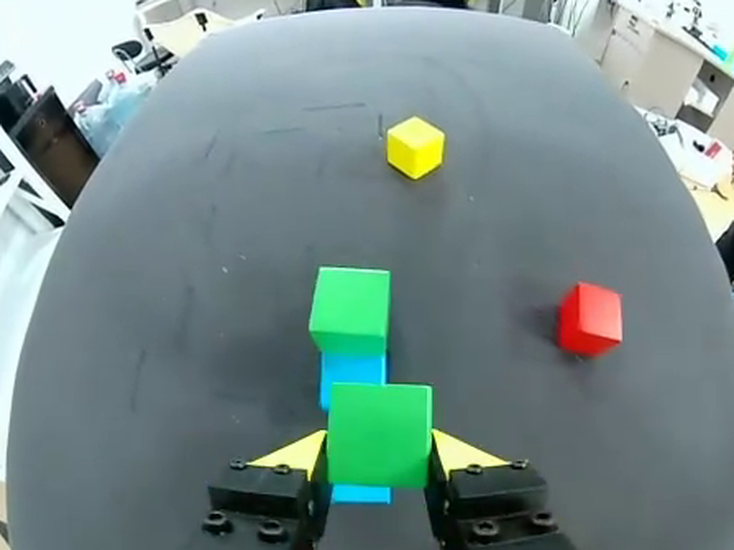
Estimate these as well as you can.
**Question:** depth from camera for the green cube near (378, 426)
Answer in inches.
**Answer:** The depth is 3.6 in.

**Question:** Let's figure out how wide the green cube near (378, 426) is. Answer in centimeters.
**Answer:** About 2.9 cm.

